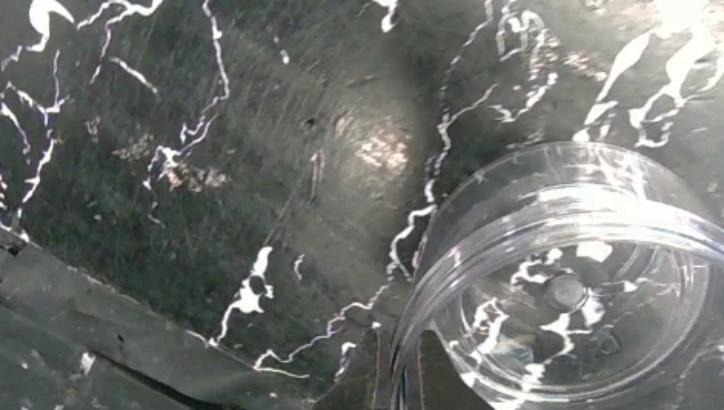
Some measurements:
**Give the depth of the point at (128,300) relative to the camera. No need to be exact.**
239 mm.

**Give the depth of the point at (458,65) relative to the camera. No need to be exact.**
197 mm.

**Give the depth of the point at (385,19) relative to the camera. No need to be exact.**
197 mm.

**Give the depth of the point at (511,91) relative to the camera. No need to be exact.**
196 mm.

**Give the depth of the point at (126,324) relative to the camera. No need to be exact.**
248 mm.

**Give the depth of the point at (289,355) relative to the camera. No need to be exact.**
234 mm.

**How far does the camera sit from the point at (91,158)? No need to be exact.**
226 mm.

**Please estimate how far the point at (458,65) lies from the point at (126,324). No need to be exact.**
151 mm.

